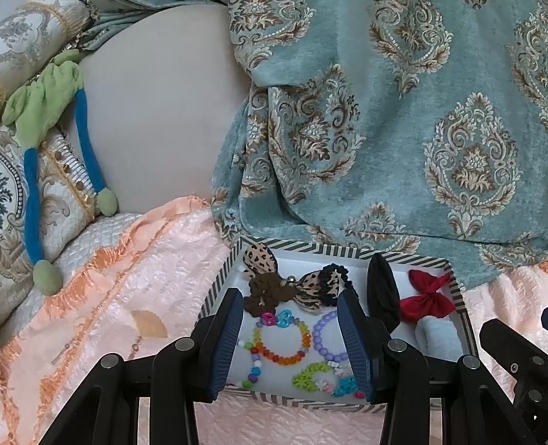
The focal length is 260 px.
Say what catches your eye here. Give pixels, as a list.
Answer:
- multicolour bracelet [280,341]
- green-and-blue plush toy [44,103]

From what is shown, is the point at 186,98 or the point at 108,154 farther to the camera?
the point at 108,154

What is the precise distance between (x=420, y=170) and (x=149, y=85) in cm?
57.3

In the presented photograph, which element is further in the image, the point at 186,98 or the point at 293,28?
the point at 186,98

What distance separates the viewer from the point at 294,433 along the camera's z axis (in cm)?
18.9

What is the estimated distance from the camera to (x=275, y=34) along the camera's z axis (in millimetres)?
350

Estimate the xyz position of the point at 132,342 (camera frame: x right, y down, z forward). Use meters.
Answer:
(-0.191, 0.156, 0.282)

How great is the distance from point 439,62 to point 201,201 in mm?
558

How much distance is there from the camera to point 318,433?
187 mm

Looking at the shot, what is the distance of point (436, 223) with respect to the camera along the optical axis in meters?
0.381

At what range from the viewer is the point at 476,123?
335 mm

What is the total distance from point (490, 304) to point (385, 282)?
0.202 m

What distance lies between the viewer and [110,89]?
1.611ft

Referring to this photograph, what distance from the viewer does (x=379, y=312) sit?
272 millimetres

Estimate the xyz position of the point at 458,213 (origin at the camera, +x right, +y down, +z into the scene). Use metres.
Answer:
(0.322, -0.019, 0.374)

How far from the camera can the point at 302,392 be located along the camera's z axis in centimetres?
22.8

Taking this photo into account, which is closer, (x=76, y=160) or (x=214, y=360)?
(x=214, y=360)

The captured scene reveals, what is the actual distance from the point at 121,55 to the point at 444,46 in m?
0.690
